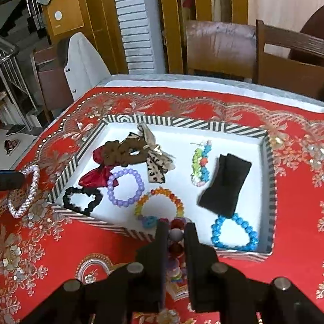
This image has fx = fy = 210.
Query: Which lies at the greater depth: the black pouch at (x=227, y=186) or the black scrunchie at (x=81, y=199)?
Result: black scrunchie
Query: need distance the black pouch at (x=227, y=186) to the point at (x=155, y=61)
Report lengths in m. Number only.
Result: 1.08
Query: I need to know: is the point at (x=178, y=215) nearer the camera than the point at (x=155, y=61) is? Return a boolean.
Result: True
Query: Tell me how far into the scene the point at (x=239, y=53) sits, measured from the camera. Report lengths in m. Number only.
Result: 0.81
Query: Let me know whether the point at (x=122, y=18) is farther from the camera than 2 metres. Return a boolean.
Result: False
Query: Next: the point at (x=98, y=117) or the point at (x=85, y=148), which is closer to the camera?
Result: point at (x=85, y=148)
